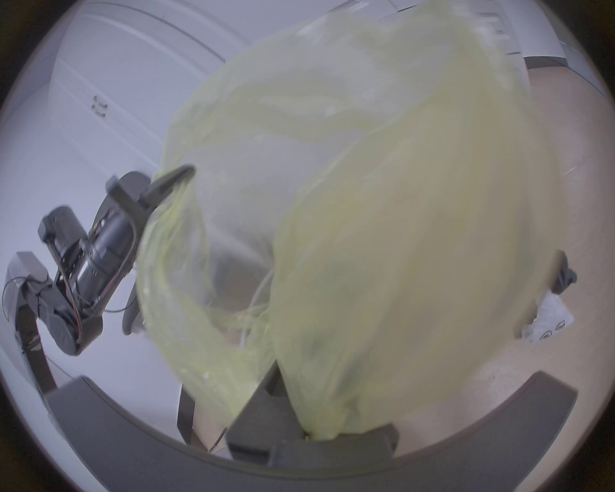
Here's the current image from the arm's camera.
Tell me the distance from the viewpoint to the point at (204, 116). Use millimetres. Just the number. 331
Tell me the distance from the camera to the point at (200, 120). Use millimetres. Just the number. 335
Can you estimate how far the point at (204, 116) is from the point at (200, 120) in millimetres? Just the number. 14
